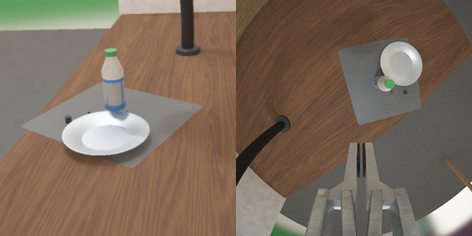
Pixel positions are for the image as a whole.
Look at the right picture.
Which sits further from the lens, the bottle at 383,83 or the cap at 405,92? cap
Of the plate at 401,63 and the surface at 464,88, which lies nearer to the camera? plate at 401,63
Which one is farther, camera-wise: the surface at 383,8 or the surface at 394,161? surface at 394,161
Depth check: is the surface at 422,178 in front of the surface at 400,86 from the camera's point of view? no
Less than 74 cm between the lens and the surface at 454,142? no
